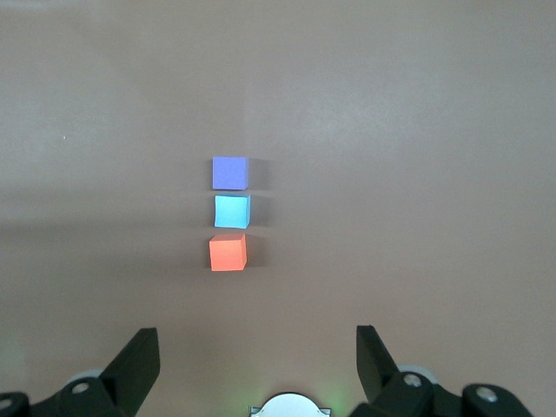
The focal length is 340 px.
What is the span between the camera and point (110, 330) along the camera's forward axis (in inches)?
29.70

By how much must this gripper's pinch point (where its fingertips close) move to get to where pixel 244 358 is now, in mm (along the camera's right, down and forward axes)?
(-70, 276, 593)

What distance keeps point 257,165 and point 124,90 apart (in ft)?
0.998

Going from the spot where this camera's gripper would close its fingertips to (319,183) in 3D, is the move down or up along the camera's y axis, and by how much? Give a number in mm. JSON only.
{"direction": "up", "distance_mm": 113}

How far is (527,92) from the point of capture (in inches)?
25.46

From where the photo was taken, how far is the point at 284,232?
2.318 feet

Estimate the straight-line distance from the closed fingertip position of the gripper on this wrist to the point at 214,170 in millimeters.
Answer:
496

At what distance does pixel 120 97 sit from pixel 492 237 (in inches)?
32.05

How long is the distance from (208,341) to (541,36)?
91.1 centimetres

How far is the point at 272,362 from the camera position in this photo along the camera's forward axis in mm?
757

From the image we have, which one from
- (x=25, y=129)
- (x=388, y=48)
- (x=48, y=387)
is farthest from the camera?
(x=48, y=387)

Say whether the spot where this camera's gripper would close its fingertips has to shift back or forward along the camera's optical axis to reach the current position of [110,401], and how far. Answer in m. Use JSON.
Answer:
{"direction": "back", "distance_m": 0.069}

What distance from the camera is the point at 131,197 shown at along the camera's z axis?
703 mm

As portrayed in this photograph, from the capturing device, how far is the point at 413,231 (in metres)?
0.698

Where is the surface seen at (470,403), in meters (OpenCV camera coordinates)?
(0.053, 0.054, 0.093)

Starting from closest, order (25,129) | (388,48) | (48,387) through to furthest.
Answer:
1. (388,48)
2. (25,129)
3. (48,387)

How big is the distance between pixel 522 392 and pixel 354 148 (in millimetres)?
671

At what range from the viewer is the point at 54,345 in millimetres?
764

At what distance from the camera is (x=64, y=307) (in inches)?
29.45

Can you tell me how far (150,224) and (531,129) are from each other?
795 mm

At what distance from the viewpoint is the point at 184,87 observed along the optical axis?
2.175 ft

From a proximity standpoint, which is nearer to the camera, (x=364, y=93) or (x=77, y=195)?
(x=364, y=93)

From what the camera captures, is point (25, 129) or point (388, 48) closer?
point (388, 48)

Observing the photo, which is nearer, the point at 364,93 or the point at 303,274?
the point at 364,93

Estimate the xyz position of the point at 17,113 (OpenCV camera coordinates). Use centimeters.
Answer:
(-53.6, -19.7, 68.0)

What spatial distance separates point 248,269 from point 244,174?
8.54 inches

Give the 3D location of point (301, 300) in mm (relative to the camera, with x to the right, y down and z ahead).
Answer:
(45, 196, 730)
